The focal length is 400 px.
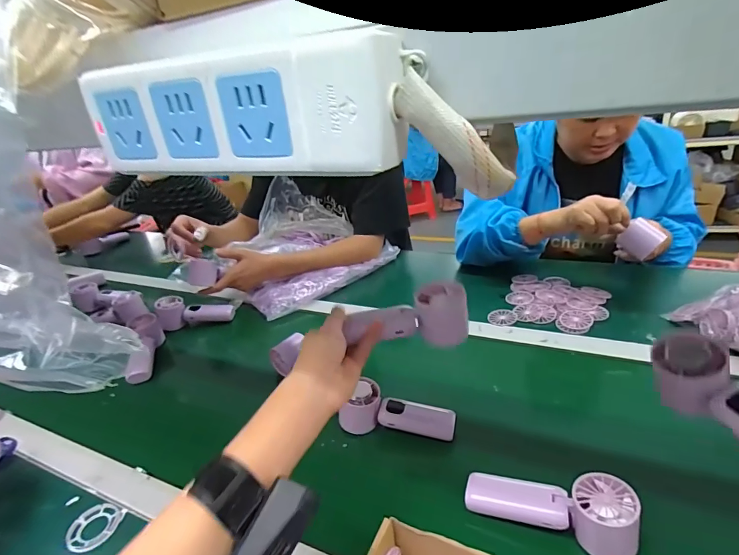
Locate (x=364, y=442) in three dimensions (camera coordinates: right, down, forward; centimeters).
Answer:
(-0.7, 22.0, 53.7)

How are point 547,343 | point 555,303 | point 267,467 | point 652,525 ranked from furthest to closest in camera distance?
point 555,303, point 547,343, point 652,525, point 267,467

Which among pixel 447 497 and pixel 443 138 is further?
pixel 447 497

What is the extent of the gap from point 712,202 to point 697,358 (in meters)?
2.54

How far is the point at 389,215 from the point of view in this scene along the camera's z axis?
3.359 feet

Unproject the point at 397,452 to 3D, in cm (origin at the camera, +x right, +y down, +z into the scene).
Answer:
(3.9, 23.8, 54.6)

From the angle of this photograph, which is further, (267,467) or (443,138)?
(267,467)

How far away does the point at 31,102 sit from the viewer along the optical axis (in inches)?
8.63

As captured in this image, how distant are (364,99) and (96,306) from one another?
1.05m

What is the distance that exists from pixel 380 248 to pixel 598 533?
736 millimetres

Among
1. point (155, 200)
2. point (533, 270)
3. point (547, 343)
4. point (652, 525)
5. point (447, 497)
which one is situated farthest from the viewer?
point (155, 200)

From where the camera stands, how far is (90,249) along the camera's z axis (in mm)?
1352

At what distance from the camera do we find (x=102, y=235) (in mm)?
1366

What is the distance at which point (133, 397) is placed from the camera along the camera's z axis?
78.7cm

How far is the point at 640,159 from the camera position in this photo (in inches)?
33.65

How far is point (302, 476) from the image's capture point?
0.51m

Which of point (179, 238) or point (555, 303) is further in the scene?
point (179, 238)

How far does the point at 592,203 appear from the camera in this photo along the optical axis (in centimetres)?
68.1

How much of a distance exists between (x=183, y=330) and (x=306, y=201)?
48.7 centimetres

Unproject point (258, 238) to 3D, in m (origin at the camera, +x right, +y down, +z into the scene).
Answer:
(-0.303, -0.105, 1.097)

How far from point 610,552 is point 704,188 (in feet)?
8.38

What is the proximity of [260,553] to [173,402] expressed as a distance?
0.71 meters

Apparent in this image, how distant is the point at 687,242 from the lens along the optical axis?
86.0 cm
